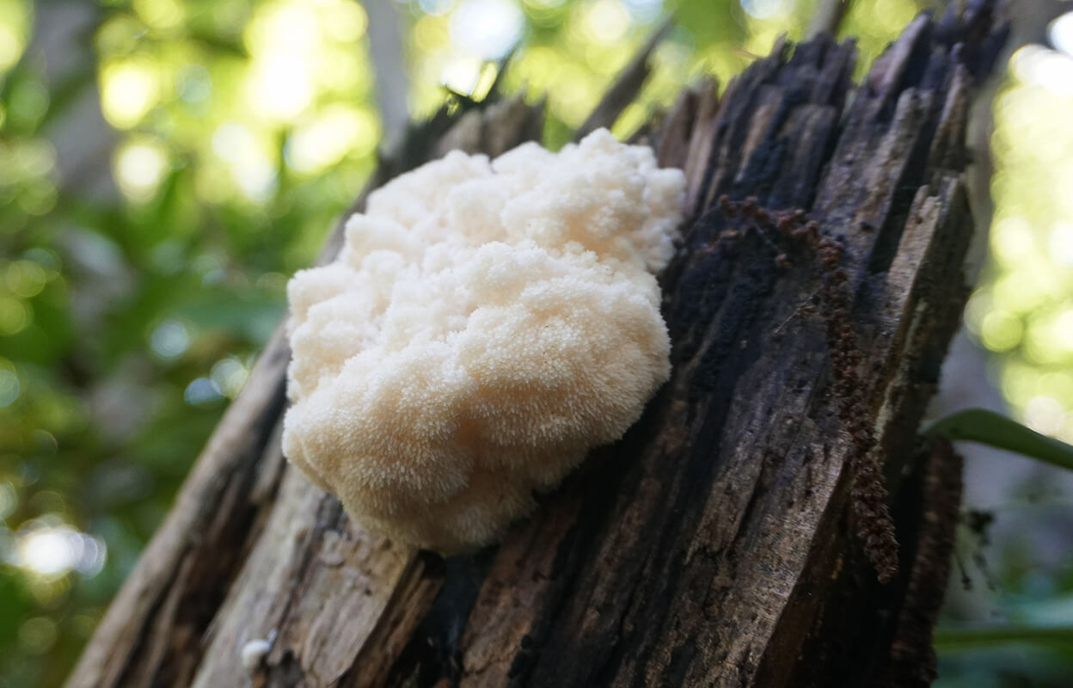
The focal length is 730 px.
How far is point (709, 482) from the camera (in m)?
0.202
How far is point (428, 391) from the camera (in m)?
0.187
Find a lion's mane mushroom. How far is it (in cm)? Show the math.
Location: (480, 336)
Edges: (335, 490), (650, 152)
Size in pixels = √((650 - 335)² + (490 - 152)²) = 462 px
Actual size ≈ 13.0 cm
Depth = focal length × actual size / size in pixels = 730 × 13.0 / 462 = 20.5 cm
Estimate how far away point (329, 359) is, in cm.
21.8
